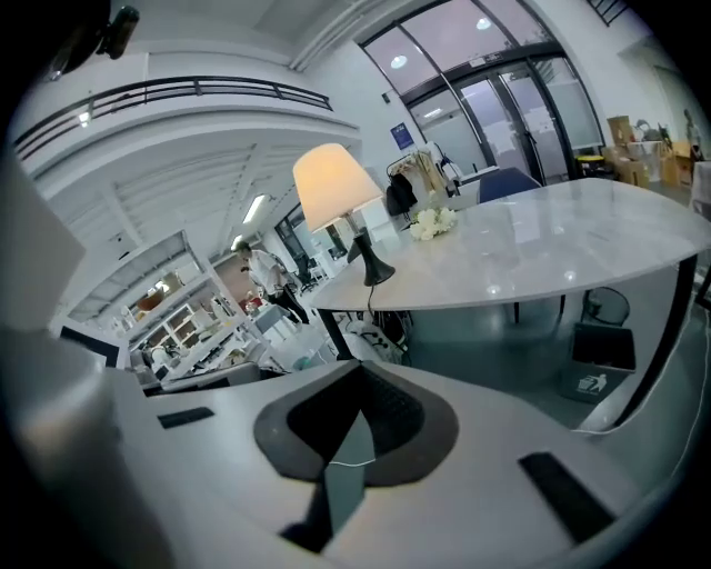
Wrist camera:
Now determine: the point at (482,256) or the point at (329,135), which is farther from the camera?
Answer:
The point at (329,135)
Judging from the image, how far is the point at (426,126) from the point at (329,135)? A rough figure will do.
Answer:
~1.8 m
How far is the point at (461,317) located from the point at (482,256)? A rough figure will do.
Answer:
~1.0 m
the point at (220,246) further from lens than the point at (228,188)
True or false?
Answer:
True
What's the camera depth reading for the point at (461,317)? A rough figure will do.
Answer:
~1.1 m
Calculate the distance from the point at (212,189) to the point at (228,188). A rough figure will do.
Answer:
~0.3 m
Find the distance between the point at (212,189) and the camera. A rough figure will do.
Answer:
~2.1 m
distance camera the point at (426,126)
A rough figure will do.
Answer:
~2.3 m
